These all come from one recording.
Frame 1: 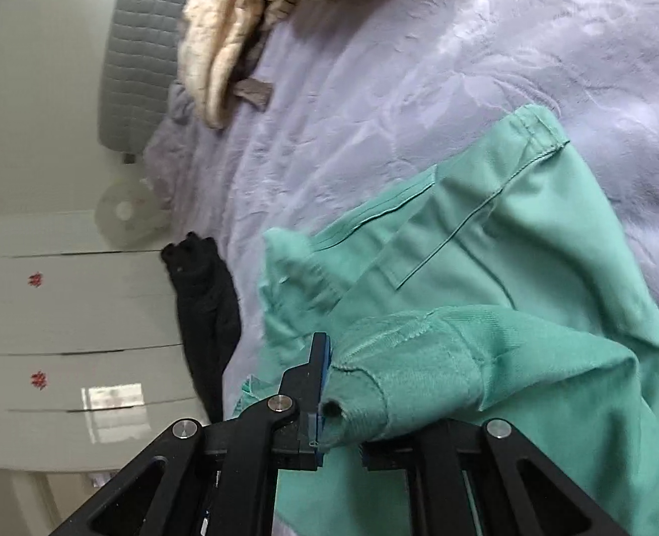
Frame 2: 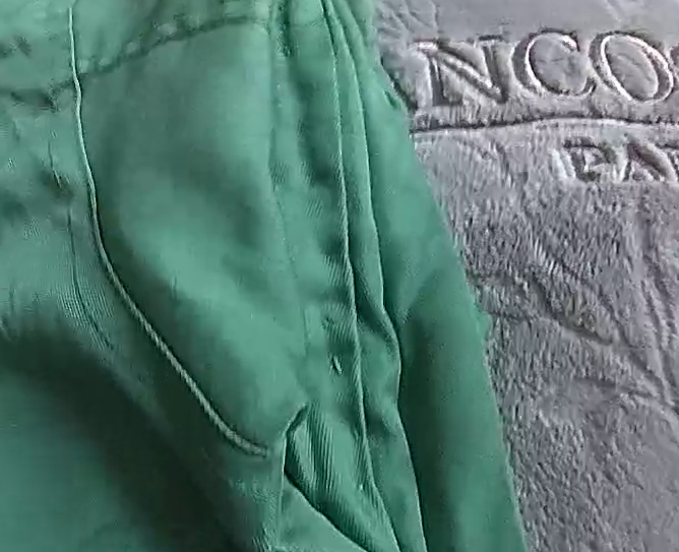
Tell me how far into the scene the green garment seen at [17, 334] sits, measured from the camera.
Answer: 13.1 centimeters
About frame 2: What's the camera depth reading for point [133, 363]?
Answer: 11.4 centimeters
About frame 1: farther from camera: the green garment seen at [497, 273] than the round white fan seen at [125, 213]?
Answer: no
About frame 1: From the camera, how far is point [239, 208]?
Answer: 46.5 centimeters
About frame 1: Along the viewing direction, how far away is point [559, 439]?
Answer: 9.0 centimeters
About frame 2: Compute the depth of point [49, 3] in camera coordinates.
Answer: 17.1 centimeters
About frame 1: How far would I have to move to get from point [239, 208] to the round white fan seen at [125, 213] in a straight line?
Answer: 178.8 centimeters
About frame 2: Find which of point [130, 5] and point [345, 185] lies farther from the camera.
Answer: point [130, 5]
